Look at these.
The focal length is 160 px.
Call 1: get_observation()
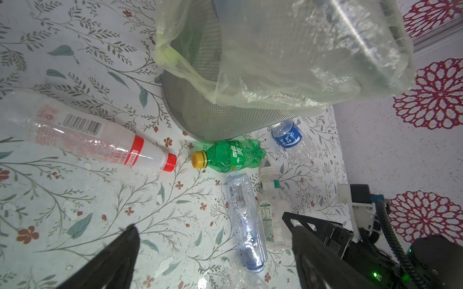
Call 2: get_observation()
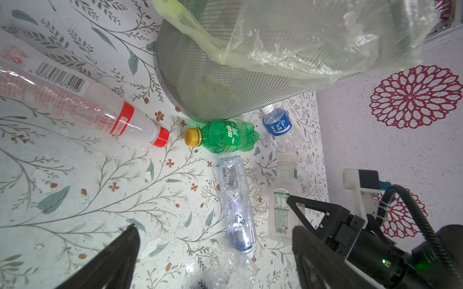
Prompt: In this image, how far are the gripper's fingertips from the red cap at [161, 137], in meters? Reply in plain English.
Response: 0.189 metres, roughly.

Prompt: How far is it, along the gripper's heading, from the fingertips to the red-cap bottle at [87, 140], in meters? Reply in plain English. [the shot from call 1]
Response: I'd say 0.118 metres.

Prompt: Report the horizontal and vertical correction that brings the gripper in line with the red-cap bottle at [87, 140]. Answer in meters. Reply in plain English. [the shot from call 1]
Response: 0.164 metres to the left and 0.001 metres up to line up with the red-cap bottle at [87, 140].

